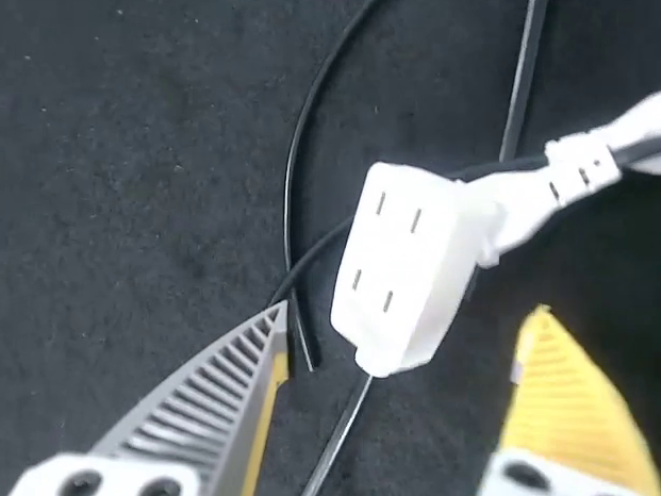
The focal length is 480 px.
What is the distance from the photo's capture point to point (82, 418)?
0.578ft

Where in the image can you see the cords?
(291,174)

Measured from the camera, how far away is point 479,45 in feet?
0.467

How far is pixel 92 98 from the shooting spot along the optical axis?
17.2 cm

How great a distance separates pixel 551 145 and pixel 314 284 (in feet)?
0.257

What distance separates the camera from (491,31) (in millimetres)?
142

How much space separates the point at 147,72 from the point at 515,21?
0.120m

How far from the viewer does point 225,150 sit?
0.161m

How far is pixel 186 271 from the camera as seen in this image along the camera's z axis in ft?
0.542

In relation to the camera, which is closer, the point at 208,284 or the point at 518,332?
the point at 518,332

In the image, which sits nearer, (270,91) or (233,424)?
(233,424)

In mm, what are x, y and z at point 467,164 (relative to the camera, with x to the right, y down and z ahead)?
(40, -25, 144)

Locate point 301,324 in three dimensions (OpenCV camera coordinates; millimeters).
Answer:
(-9, 25, 156)

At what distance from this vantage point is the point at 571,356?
0.094 m

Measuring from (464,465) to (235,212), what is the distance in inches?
4.17

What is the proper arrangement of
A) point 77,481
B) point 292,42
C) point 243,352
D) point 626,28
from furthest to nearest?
point 292,42 → point 626,28 → point 243,352 → point 77,481

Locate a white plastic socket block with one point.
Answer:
[405, 268]

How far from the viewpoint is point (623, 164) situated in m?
0.116

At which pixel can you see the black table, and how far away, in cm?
(127, 153), 16.9 cm

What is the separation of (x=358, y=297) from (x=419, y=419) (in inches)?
2.07
